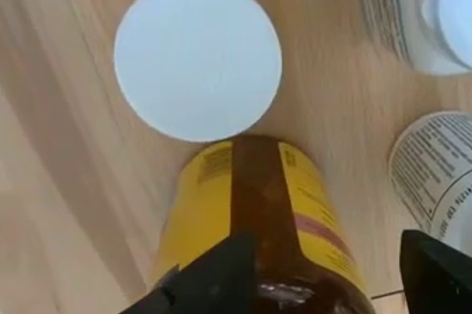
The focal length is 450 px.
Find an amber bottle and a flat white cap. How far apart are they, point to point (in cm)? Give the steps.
Amber bottle: pixel (267, 236), depth ≈ 12.8 cm
Flat white cap: pixel (197, 53), depth ≈ 12.0 cm
Difference across the image ≈ 5.3 cm
Depth difference = 12.8 - 12.0 = 0.8 cm
Distance = √(difference across the image² + depth difference²) = √(5.3² + 0.8²) = 5.4 cm
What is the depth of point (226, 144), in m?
0.19
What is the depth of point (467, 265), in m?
0.08
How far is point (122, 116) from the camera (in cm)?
24.1
